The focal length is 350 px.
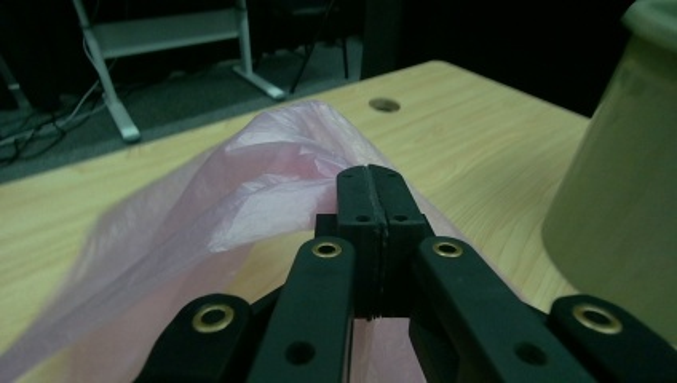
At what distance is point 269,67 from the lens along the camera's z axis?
2275mm

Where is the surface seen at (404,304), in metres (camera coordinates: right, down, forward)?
(0.017, 0.028, 0.088)

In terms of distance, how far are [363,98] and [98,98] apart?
5.920ft

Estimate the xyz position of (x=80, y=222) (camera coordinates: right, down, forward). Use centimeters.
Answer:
(-23.1, 2.8, 30.8)

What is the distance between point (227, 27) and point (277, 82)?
39.5 centimetres

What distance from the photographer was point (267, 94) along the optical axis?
1965 millimetres

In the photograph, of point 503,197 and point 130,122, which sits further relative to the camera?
point 130,122

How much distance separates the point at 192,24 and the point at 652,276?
6.866ft

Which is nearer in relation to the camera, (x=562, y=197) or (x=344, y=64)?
(x=562, y=197)

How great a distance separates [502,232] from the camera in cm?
33.9

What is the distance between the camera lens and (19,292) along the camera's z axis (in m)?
0.253

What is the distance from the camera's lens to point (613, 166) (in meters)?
0.219

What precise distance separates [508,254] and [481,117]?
0.907 feet

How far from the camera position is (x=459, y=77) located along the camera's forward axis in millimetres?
647

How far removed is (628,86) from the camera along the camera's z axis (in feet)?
0.659

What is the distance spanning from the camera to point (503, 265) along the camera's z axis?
0.307m

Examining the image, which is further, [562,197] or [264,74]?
[264,74]
